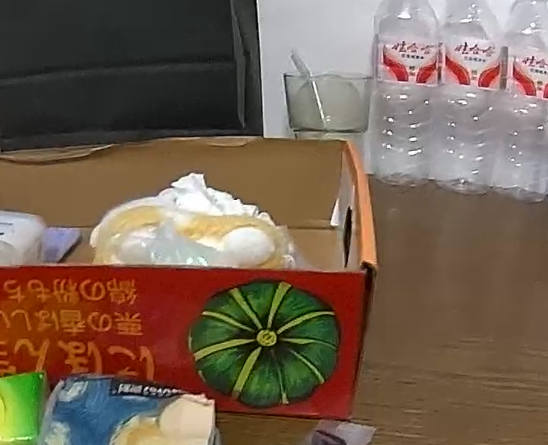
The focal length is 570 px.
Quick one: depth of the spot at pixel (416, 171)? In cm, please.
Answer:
57.4 centimetres.
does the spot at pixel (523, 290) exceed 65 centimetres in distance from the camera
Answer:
No.
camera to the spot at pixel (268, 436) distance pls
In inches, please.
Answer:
8.7 inches.
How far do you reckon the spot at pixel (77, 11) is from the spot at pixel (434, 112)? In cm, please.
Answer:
35.0 centimetres.
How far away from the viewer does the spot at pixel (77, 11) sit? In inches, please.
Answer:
19.7 inches.
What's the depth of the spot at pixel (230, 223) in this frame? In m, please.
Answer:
0.301 metres.
